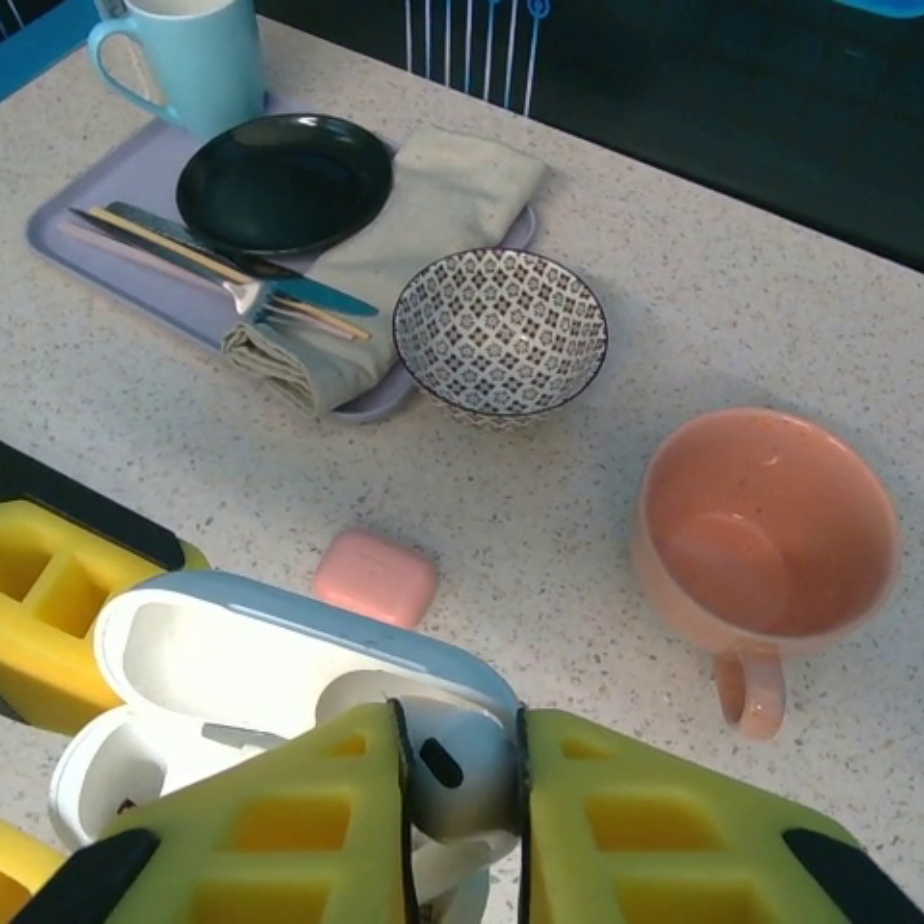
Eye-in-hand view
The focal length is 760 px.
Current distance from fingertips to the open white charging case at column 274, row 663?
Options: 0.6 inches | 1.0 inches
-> 1.0 inches
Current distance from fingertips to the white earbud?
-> 0.4 inches
